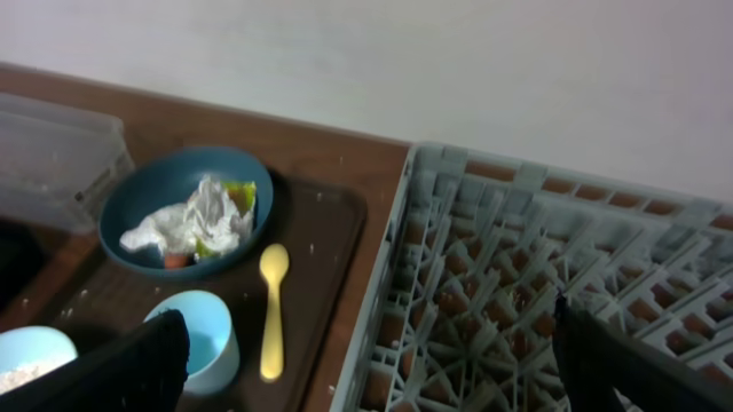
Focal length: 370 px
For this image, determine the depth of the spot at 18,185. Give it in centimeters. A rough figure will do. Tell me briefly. The spot at 18,185 sits 40 centimeters from the camera.
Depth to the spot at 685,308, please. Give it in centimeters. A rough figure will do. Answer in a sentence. The distance between the camera and the spot at 685,308 comes out to 40 centimeters.
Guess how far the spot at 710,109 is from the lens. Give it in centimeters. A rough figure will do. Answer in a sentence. From where the picture was taken, the spot at 710,109 is about 45 centimeters away.
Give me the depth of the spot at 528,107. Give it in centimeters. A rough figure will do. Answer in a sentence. The photo places the spot at 528,107 at a depth of 51 centimeters.
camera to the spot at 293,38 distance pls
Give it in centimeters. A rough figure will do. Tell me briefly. The depth at the spot at 293,38 is 53 centimeters.
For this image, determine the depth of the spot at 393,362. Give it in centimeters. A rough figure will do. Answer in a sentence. The distance from the camera to the spot at 393,362 is 38 centimeters.
